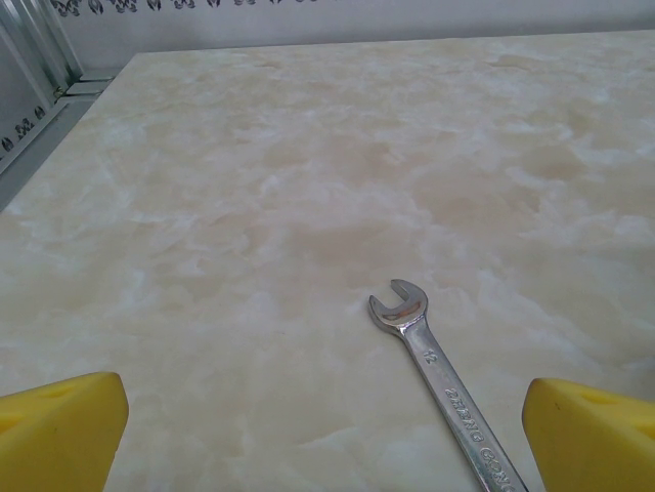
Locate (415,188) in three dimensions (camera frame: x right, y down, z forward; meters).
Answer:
(0.057, -0.037, 0.244)

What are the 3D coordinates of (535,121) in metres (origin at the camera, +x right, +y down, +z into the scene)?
(0.152, -0.090, 0.283)

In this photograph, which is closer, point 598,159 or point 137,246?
point 137,246

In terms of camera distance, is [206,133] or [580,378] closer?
[580,378]

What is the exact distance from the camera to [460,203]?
233 millimetres

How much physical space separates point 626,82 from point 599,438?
1.135ft

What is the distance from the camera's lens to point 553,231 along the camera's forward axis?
0.700ft

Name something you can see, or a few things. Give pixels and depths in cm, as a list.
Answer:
- wrench [440, 382]: 15.9 cm

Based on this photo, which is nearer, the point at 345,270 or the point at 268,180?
the point at 345,270

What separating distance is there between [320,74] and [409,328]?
10.32 inches

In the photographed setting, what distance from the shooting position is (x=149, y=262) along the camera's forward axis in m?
0.218

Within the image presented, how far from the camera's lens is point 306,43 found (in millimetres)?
409

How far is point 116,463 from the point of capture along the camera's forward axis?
0.150 metres

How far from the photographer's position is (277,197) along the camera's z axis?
24.7cm

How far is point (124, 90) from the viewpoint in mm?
360

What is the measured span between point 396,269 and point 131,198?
0.568 feet

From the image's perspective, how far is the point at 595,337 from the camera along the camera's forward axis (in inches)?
6.74

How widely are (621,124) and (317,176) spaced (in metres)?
0.213
